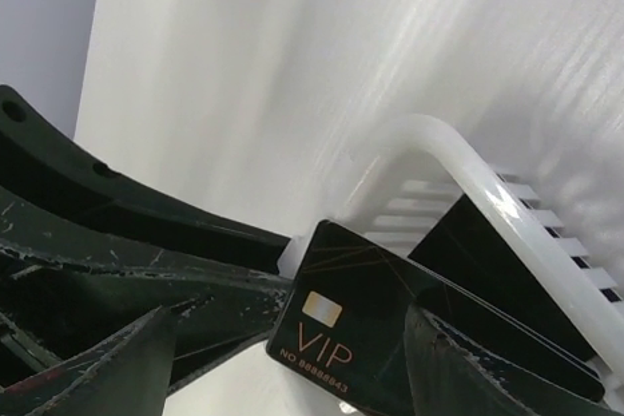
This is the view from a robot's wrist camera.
**Question:** Which side of the frame should the white slotted basket seen at (408, 173) be slid toward to align with the gripper? Format: JSON
**Answer:** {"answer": "left"}

**Question:** Straight-line from the fingertips, is the black credit card seen at (337, 336) further than 3 centimetres away? Format: JSON
**Answer:** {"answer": false}

**Question:** quick one: in the image, would the white slotted basket seen at (408, 173) go down or up to get to the black credit card seen at (337, 336)? Format: JSON
**Answer:** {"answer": "down"}

